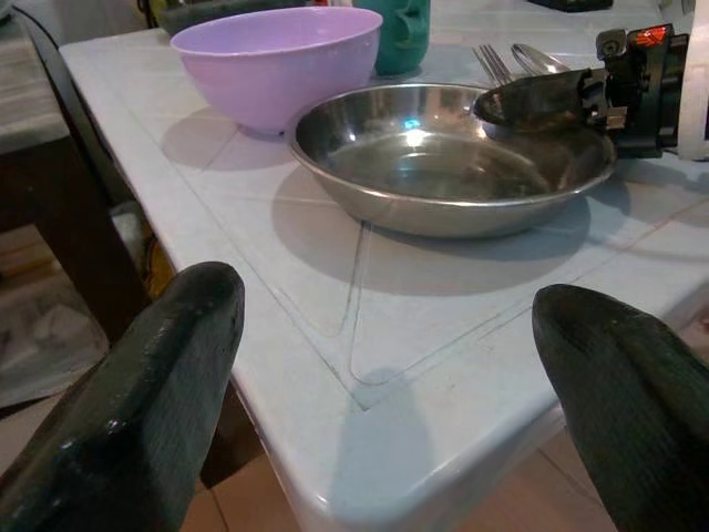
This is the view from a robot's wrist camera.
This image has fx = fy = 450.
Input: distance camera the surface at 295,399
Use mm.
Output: 160 millimetres
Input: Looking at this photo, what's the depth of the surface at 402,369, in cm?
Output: 16.9 centimetres
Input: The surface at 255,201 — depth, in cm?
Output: 26.7 centimetres
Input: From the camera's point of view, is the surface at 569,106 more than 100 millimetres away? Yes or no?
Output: yes
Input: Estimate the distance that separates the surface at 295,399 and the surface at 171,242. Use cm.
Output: 12.8 centimetres
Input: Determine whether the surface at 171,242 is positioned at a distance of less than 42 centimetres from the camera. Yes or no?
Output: yes
